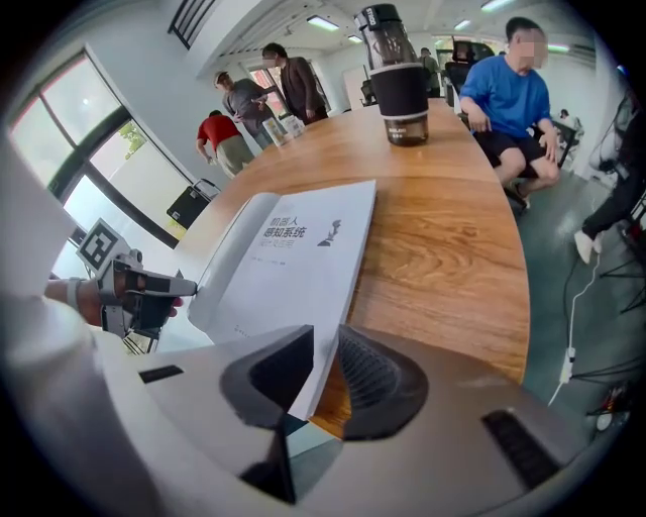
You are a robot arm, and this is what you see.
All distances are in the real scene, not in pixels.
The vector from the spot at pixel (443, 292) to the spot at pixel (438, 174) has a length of 173mm.
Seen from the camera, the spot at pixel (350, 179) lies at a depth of 244mm.
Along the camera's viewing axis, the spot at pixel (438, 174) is 176mm out.
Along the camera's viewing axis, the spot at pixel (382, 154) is 253mm out.
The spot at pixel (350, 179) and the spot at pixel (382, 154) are 90mm apart.
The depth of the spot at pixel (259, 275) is 185mm.
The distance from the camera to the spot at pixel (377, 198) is 194mm.
